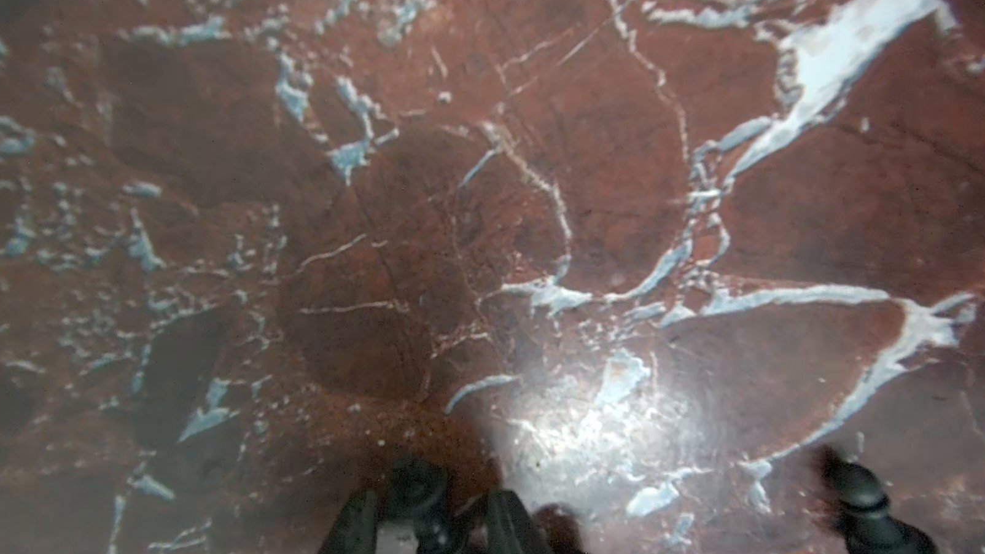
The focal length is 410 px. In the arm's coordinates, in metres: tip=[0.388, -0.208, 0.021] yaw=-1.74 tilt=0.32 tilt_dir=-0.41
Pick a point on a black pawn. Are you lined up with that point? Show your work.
Black pawn: at (893, 551)
Going straight down, the gripper lands at: (431, 507)
Error right in the image ≈ 0.106 m
Error up in the image ≈ -0.010 m
Image right, in the arm's axes = (cos(yaw), sin(yaw)) = (cos(-1.74), sin(-1.74)) = (-0.168, -0.986)
Image up, in the arm's axes = (-sin(yaw), cos(yaw)) = (0.986, -0.168)
Move = error right × image right + error up × image up = 0.106 × (-0.168, -0.986) + (-0.010) × (0.986, -0.168) = (-0.028, -0.103) m
Target = tip + move = (0.388, -0.208) + (-0.028, -0.103) = (0.360, -0.311) m
Distance to move = √((-0.028)² + (-0.103)²) = 0.107 m
Lined up (within 0.02 m)? 0.107 ≥ 0.02, so no
